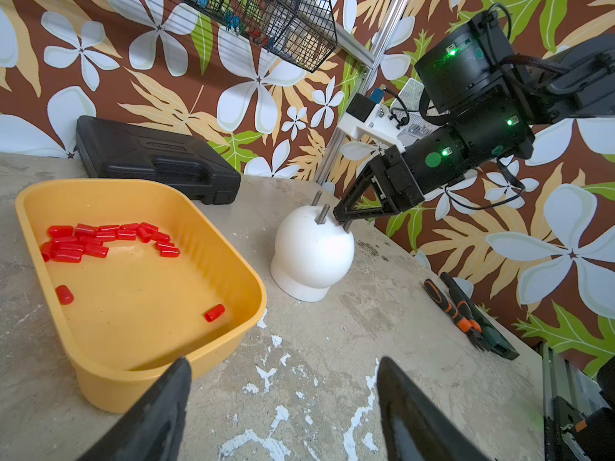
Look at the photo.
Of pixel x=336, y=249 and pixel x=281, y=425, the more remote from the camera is pixel x=336, y=249.
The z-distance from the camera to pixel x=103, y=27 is 0.376 m.
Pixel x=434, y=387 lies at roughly 0.364 m from the camera.
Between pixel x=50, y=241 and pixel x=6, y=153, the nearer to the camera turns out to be pixel x=50, y=241.
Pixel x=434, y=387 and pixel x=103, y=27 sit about 0.697 m from each other.
